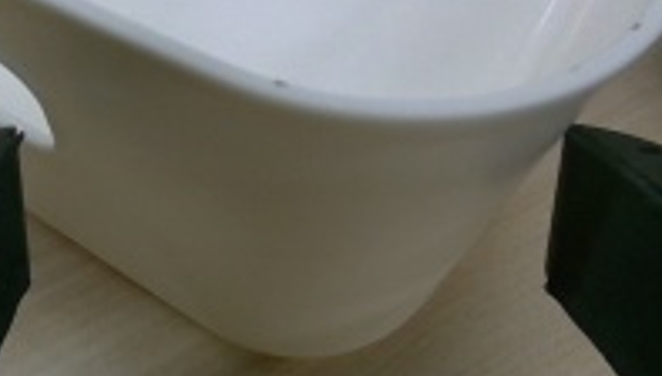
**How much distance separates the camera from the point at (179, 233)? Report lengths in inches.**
approximately 3.9 inches

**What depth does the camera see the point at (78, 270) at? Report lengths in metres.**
approximately 0.156 metres

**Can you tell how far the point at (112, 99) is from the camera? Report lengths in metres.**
approximately 0.079 metres

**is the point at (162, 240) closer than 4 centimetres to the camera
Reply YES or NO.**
NO

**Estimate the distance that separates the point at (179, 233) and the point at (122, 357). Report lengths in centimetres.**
approximately 6.0 centimetres

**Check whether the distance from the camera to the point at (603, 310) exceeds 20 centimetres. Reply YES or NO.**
NO

